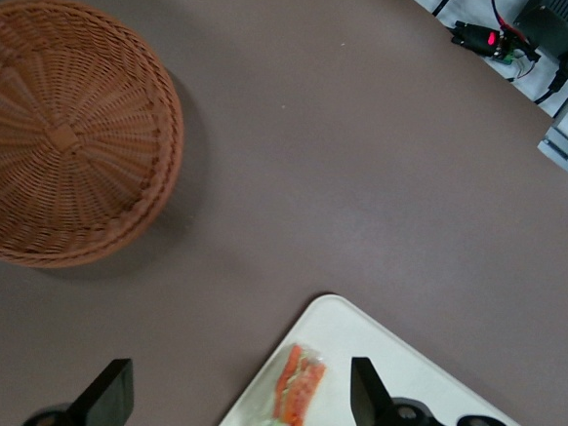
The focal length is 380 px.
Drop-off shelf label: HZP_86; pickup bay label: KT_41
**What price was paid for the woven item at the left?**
Can't tell from the photo.

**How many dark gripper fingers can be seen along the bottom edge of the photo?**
Two dark gripper fingers are visible.

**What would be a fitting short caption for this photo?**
Wicker basket and wrapped food on a white tray

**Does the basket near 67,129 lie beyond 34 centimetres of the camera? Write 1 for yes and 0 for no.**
1

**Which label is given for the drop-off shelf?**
The drop-off shelf label is HZP_86.

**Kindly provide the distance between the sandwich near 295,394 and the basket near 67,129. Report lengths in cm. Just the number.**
40.8

